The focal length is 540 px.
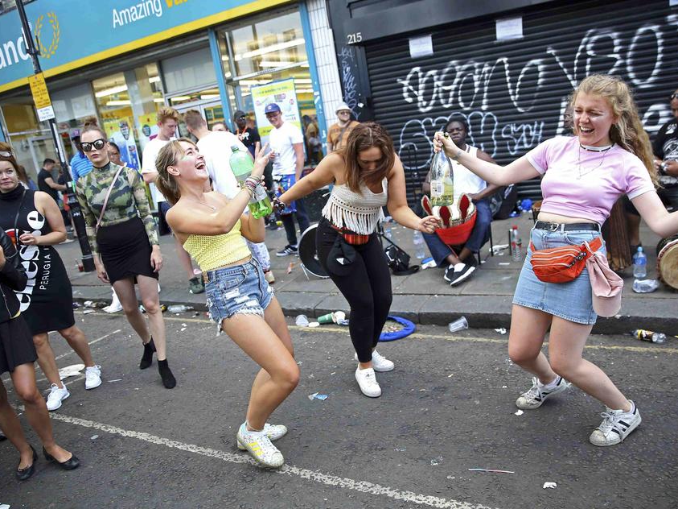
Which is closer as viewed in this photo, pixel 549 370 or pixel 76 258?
pixel 549 370

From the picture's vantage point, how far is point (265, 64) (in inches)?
439

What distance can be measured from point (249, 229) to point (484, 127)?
270 inches

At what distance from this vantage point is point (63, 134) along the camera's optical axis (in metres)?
16.1

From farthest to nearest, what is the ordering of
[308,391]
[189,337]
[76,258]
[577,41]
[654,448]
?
[76,258] > [577,41] > [189,337] > [308,391] > [654,448]

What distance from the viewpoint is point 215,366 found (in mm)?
5100

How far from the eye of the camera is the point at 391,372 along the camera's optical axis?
4.42 meters

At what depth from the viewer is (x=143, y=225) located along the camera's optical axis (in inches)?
193

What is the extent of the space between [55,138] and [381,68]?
6.27m

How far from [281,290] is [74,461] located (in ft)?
11.4

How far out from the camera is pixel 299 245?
22.6ft

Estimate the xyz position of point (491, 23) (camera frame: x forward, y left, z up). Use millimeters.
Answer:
(8738, -2445, 3705)

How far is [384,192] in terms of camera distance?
378 centimetres

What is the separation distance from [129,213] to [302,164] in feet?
13.1

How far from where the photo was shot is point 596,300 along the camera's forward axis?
2.82 metres

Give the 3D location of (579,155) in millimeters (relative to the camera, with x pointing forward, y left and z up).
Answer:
(2872, -1273, 521)

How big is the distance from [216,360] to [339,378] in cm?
140

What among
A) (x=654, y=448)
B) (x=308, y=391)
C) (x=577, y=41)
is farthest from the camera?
(x=577, y=41)

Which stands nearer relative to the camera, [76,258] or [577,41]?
[577,41]

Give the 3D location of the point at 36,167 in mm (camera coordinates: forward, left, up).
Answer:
(17675, 9764, 2819)

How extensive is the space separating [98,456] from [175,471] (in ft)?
2.39

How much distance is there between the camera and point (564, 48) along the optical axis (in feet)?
27.5

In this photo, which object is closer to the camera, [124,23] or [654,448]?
[654,448]
